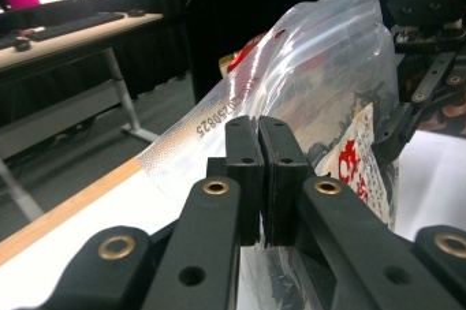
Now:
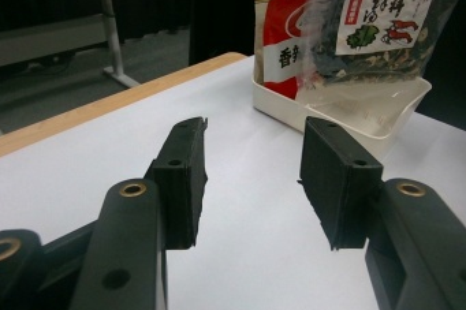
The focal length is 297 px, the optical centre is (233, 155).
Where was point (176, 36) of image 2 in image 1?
[185, 80]
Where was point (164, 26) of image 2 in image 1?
[172, 74]
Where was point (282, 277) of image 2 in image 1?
out of view
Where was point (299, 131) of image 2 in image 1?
hidden
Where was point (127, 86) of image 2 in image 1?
[146, 140]
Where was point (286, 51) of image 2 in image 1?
hidden
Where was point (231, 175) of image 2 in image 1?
hidden
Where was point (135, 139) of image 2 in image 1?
[133, 218]
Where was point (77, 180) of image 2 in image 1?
hidden
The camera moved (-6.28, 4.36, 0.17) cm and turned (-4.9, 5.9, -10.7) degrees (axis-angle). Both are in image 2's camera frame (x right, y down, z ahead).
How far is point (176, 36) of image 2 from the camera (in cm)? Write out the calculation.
Same point in image 1: (185, 80)
Lens distortion: small
Without the rotation = (185, 80) rotated by (4.9, -5.9, 10.7) degrees = (169, 40)
Parallax in x = 169 − 176 = -7 px, too small to triangulate
Estimated depth ≈ 264.3 cm
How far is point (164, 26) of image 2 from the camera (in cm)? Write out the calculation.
Same point in image 1: (172, 74)
Lens distortion: small
Without the rotation = (172, 74) rotated by (4.9, -5.9, 10.7) degrees = (157, 30)
Parallax in x = 157 − 164 = -7 px, too small to triangulate
Estimated depth ≈ 257.6 cm
